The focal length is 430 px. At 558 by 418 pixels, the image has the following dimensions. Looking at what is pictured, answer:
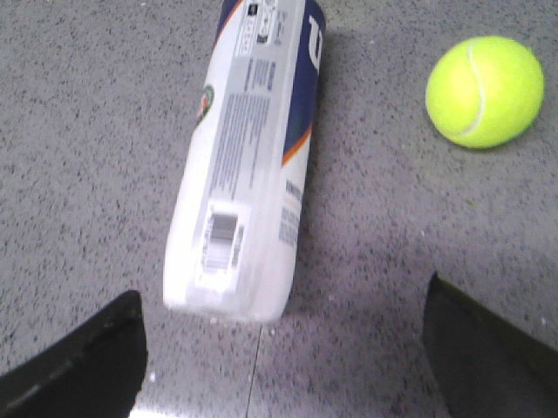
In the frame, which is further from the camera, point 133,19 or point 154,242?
point 133,19

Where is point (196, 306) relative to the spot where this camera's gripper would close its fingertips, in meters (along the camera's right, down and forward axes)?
(-0.042, 0.021, 0.095)

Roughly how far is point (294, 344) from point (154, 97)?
0.216m

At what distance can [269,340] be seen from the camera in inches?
10.35

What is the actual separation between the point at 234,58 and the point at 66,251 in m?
0.177

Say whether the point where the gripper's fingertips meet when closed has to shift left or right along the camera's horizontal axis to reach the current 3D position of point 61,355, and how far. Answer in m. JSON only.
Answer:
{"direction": "left", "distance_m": 0.043}

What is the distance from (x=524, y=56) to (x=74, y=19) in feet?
1.177

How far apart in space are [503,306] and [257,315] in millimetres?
147

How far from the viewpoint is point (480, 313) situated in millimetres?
94

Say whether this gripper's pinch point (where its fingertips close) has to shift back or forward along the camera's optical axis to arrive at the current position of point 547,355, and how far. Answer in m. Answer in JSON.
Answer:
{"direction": "back", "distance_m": 0.040}

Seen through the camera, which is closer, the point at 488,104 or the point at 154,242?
the point at 488,104

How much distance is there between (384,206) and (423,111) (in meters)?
0.079

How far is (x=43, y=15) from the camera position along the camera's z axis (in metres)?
0.394

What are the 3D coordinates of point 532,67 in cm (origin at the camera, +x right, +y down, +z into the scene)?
(14.6, -7.5, 24.7)

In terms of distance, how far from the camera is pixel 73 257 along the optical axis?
0.300 metres

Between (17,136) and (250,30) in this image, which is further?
(17,136)

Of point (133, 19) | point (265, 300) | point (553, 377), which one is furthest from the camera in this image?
point (133, 19)

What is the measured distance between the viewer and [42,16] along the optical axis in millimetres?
393

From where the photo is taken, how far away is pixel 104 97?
1.142 feet

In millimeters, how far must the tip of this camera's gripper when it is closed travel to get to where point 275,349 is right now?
156

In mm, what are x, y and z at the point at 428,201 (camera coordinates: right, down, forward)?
(100, 2, 283)

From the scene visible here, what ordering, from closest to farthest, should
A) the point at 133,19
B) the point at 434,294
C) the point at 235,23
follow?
the point at 434,294 → the point at 235,23 → the point at 133,19

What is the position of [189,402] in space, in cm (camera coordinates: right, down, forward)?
(-5.1, 12.0, 25.5)

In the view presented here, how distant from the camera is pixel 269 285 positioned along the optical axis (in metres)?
0.220

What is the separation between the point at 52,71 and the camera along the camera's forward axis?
366 mm

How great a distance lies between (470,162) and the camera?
290 mm

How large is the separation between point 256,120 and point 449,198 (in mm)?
138
